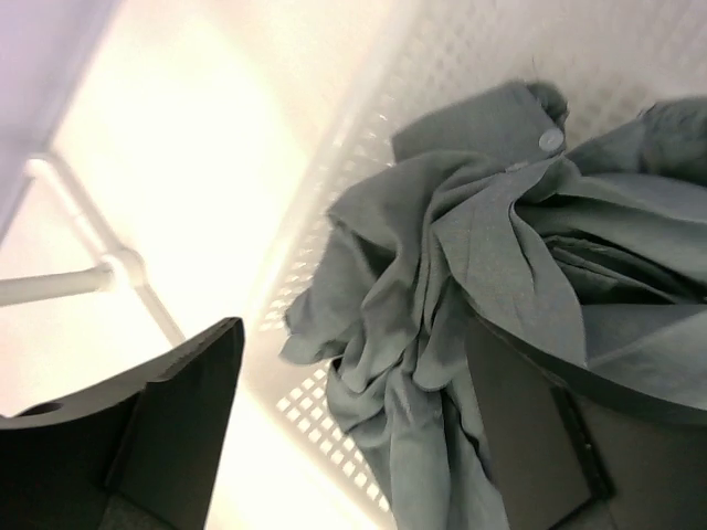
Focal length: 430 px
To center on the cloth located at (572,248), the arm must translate right.
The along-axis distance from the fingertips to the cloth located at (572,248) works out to 2.3 in.
